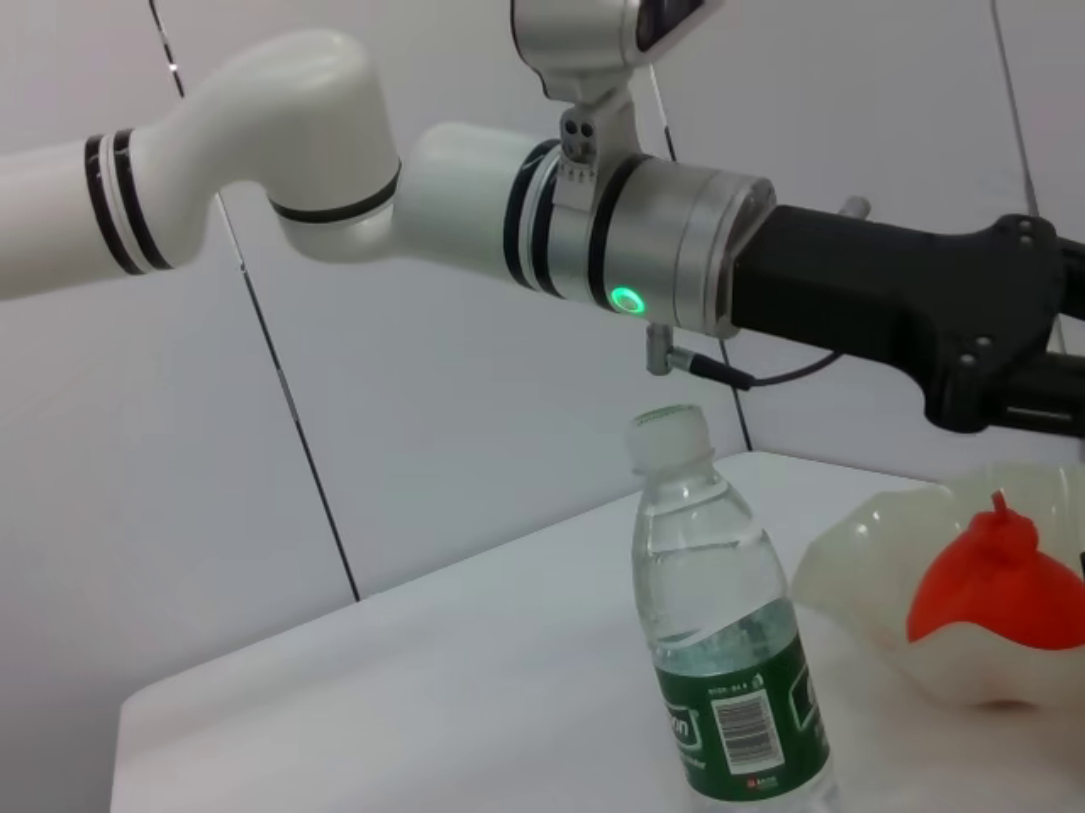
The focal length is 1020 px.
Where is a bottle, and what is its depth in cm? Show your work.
Location: (709, 583)
Opposite edges: (646, 637), (789, 600)
Apparent size = √((789 − 646)² + (637 − 600)²) = 148 px
Physical size ≈ 5.7 cm
Distance from the camera = focal length × physical size / apparent size = 1020 × 5.7 / 148 = 39.3 cm
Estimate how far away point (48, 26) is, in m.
0.781
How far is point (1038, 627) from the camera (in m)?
0.448
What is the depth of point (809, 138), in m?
0.777
